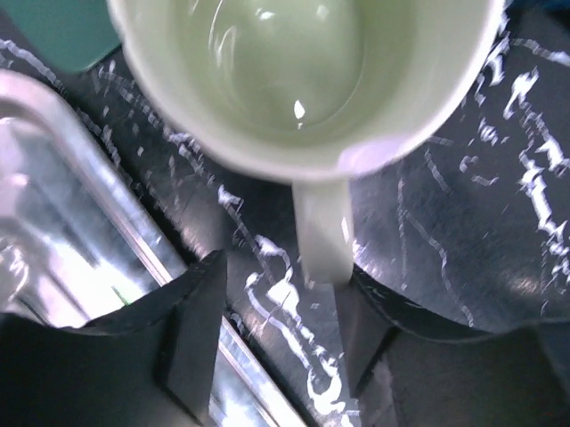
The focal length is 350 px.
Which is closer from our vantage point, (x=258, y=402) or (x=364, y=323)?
(x=364, y=323)

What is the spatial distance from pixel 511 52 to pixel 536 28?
14 mm

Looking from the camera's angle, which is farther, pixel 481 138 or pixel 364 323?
pixel 481 138

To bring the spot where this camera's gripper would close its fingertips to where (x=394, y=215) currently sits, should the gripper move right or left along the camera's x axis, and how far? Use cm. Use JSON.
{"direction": "right", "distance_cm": 5.9}

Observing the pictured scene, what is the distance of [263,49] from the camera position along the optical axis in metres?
0.150

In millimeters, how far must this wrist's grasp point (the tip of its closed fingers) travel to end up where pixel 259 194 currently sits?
41

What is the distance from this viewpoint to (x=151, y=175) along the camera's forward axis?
0.169m

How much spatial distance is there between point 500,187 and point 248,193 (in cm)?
13.2

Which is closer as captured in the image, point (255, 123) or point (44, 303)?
point (255, 123)

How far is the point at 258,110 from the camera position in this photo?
0.158 m

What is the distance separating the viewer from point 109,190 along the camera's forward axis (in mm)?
161

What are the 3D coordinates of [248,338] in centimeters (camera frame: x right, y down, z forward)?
(-2.1, 6.9, 19.6)

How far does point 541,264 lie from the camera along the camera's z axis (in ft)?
0.637

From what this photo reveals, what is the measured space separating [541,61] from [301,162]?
0.155 metres

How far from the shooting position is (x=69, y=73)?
155 mm

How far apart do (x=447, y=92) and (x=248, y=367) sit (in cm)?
17.4

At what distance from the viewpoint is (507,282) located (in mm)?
196

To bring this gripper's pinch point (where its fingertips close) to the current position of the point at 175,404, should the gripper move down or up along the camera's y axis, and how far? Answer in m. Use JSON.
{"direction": "down", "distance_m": 0.022}

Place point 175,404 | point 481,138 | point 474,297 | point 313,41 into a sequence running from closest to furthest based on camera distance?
point 175,404, point 313,41, point 481,138, point 474,297

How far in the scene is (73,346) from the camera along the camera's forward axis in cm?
4.3

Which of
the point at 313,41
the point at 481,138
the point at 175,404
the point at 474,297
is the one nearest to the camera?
the point at 175,404

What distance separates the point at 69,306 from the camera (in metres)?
0.183

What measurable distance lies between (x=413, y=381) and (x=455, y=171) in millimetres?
143

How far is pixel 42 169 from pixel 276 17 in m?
0.130

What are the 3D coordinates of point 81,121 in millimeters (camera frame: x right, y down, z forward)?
(-92, -43, 154)

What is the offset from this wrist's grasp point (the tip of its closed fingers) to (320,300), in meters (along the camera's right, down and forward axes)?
(0.021, 0.027, 0.043)

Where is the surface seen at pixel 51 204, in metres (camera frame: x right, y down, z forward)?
(-0.115, -0.006, 0.169)
